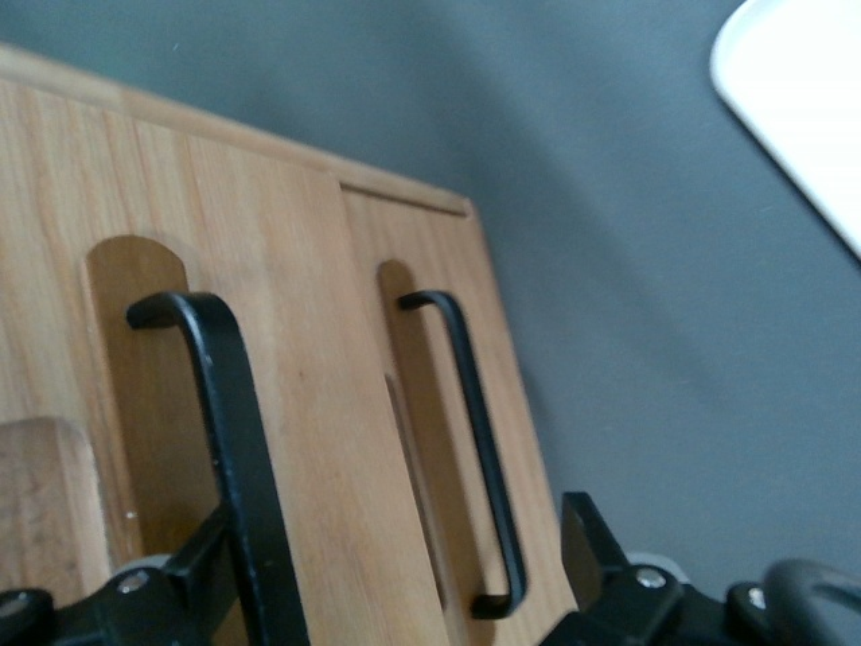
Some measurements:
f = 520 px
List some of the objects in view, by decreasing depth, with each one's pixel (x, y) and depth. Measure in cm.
1. white tray: [790, 70]; 28.4 cm
2. wooden cabinet: [112, 197]; 16.1 cm

